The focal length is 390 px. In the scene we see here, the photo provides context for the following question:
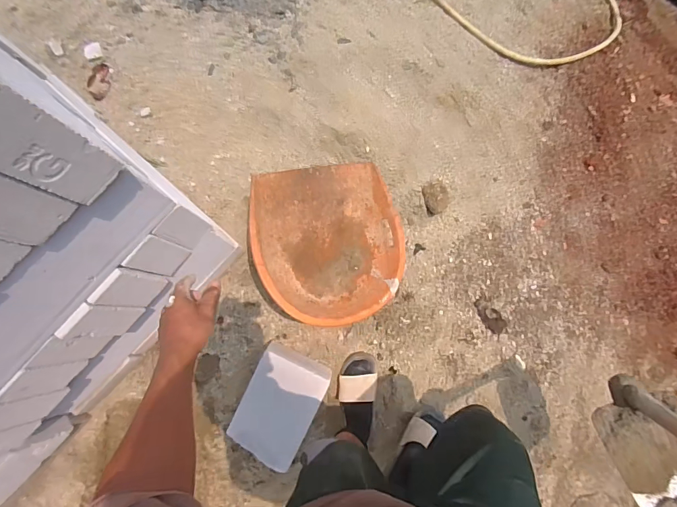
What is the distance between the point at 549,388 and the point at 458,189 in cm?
68.6

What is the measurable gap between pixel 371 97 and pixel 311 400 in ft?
3.044

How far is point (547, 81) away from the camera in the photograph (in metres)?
1.428

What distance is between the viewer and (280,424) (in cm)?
109.5

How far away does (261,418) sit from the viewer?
1.096 meters

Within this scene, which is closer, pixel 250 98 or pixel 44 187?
pixel 44 187

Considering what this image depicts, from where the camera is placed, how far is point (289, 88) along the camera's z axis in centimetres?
122.6

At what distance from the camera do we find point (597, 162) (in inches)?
53.81

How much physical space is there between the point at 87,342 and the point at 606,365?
1504mm

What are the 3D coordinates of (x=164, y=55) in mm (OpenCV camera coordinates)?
(-587, -666, 1277)

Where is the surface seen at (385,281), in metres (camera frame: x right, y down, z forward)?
(0.131, 0.078, 1.102)

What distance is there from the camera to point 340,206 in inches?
44.91

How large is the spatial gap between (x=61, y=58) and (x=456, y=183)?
1.367 metres

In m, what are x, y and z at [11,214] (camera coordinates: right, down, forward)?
(-0.364, -0.044, 0.422)

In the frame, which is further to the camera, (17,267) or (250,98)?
(250,98)

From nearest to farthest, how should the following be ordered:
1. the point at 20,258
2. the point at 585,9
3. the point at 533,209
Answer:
the point at 20,258 → the point at 533,209 → the point at 585,9

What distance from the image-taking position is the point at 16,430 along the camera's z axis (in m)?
0.757

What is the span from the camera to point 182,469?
0.374m

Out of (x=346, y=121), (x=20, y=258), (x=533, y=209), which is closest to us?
(x=20, y=258)

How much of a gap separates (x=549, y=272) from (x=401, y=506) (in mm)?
1045

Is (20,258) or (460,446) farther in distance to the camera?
(460,446)

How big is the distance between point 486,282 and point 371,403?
52.3 centimetres

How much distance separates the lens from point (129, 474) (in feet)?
1.082
